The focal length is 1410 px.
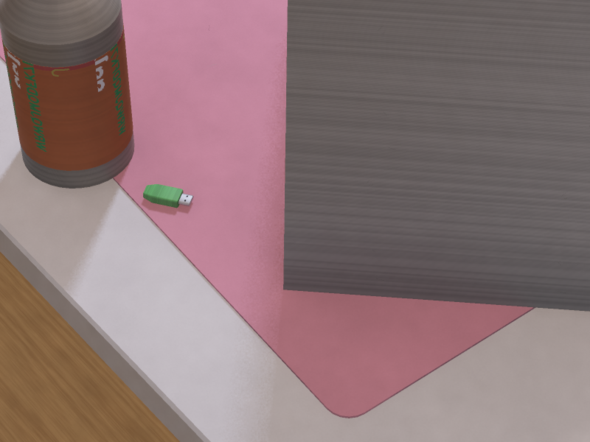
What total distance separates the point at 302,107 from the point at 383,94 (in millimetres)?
41

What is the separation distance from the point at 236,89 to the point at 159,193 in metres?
0.109

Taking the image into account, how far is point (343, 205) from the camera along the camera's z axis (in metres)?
0.741

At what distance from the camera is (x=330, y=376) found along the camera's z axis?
2.472 ft

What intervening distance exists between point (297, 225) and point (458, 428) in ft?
0.447

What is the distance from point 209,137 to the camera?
88.0cm

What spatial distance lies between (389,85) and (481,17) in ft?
0.193

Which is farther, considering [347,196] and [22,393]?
[22,393]

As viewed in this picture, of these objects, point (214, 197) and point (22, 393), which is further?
point (22, 393)

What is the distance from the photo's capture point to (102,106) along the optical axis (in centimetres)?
81.0

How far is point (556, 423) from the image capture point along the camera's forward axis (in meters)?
0.736

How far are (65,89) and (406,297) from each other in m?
0.224

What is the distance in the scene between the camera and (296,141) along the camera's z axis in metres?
0.711

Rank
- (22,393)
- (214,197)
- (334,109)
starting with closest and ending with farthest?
(334,109) < (214,197) < (22,393)

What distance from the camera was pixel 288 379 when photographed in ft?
2.472

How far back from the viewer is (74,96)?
79.5cm

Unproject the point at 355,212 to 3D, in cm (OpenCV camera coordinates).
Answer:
(3.2, -0.4, 74.5)

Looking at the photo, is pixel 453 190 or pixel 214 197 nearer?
pixel 453 190

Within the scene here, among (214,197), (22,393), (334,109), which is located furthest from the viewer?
(22,393)

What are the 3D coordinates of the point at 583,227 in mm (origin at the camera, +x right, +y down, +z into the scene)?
(151, 4, 739)

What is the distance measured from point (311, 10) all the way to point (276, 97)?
257 mm

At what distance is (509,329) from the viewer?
2.557ft

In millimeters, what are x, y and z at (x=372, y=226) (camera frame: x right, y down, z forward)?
(41, 3, 751)
